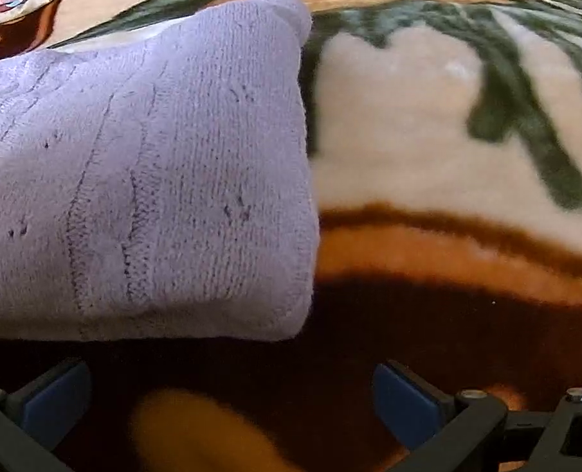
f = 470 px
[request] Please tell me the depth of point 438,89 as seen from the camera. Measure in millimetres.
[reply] Roughly 264 millimetres.
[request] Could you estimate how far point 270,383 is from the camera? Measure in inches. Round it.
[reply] That's 7 inches.
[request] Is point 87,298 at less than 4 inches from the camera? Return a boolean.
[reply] False
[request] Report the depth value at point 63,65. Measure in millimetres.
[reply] Somewhere near 263 millimetres.
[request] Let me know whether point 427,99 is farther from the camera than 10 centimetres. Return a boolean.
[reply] True
